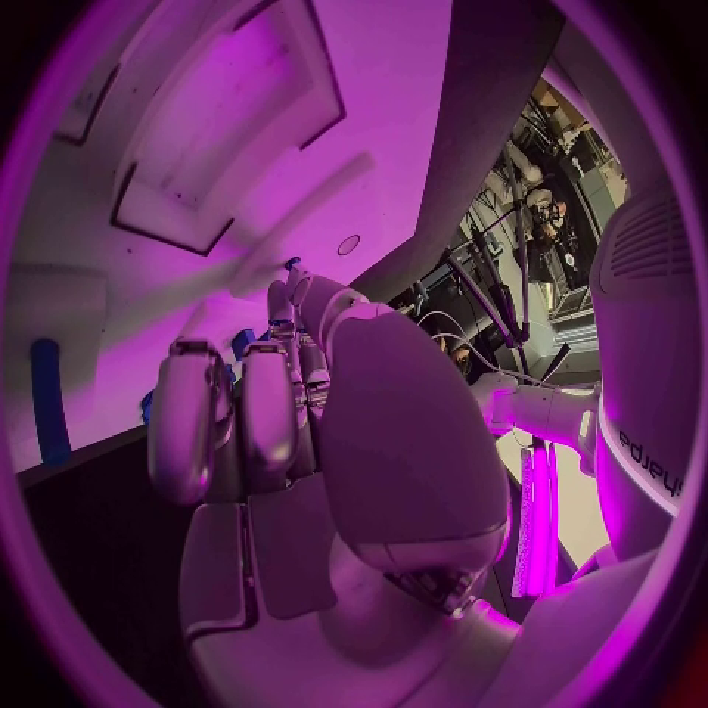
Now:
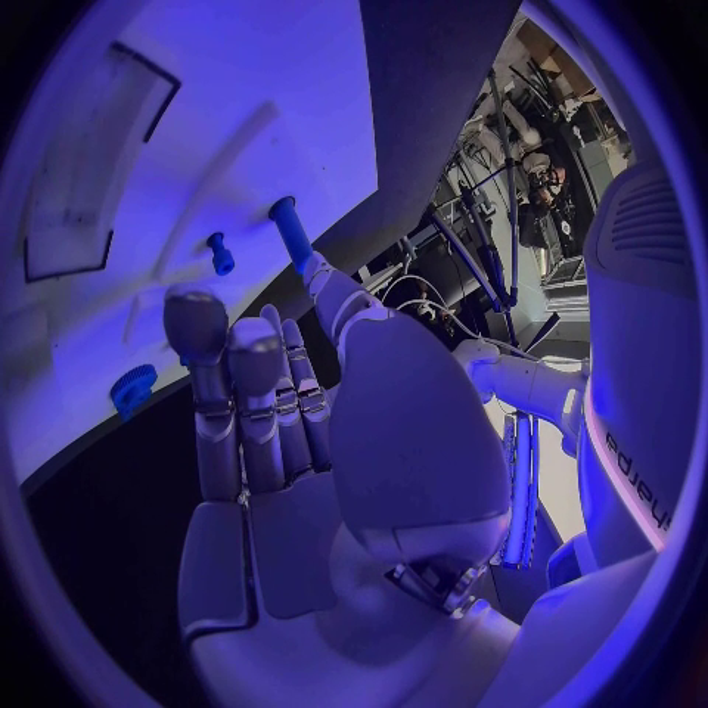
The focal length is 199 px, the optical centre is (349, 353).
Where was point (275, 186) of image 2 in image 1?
[351, 226]
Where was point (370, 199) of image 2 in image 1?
[405, 244]
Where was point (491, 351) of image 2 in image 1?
[510, 382]
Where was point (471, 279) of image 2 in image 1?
[483, 317]
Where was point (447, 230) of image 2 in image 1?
[461, 270]
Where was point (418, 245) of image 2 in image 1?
[429, 287]
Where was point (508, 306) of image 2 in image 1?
[520, 341]
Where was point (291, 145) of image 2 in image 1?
[371, 192]
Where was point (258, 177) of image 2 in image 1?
[343, 214]
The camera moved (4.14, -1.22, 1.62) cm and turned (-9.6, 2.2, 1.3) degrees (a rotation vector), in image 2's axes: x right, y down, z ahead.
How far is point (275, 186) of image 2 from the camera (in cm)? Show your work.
Same point in image 1: (351, 226)
Lens distortion: too large to triangulate
Depth by eye ≈ 10.5 cm
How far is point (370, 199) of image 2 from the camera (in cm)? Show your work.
Same point in image 1: (405, 244)
Lens distortion: too large to triangulate
Depth by eye ≈ 22.1 cm
